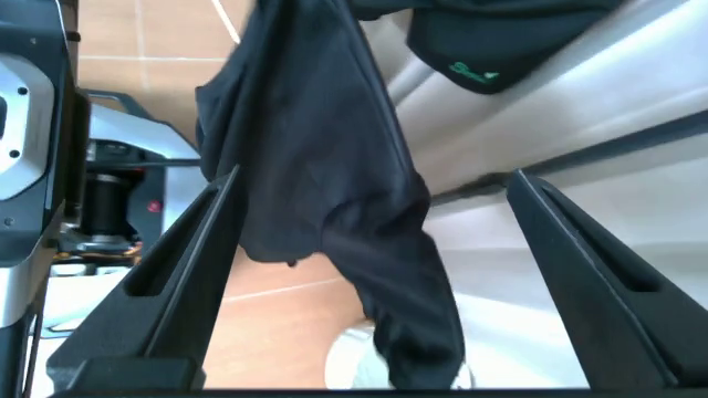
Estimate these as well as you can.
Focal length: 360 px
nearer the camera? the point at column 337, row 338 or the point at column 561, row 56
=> The point at column 561, row 56 is nearer the lens.
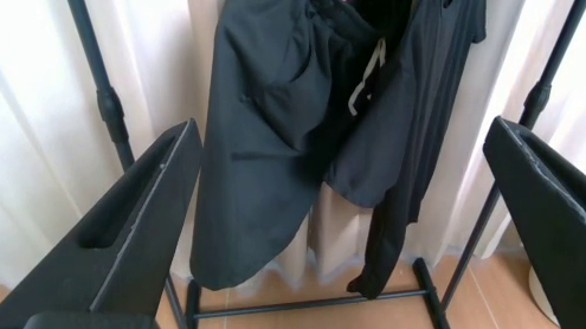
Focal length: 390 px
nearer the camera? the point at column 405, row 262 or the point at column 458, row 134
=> The point at column 458, row 134 is nearer the lens.
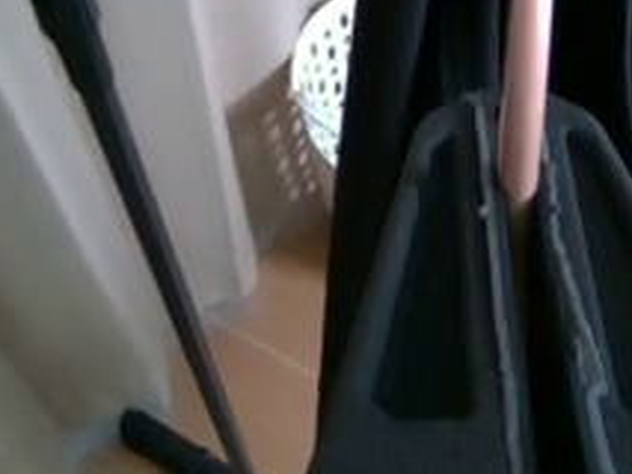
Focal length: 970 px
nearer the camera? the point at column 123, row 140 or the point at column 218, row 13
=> The point at column 123, row 140 is nearer the lens.
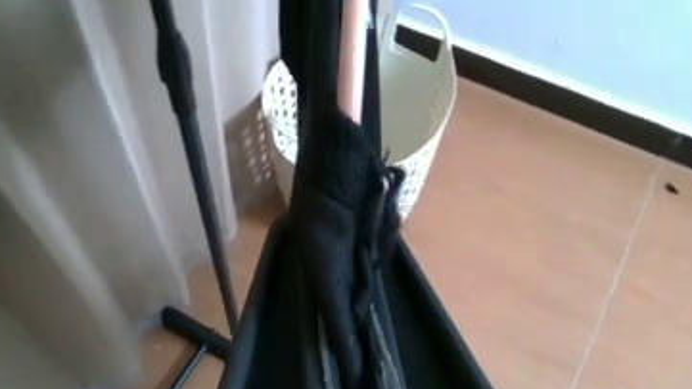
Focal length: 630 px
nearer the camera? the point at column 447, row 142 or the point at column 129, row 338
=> The point at column 129, row 338 is nearer the lens.
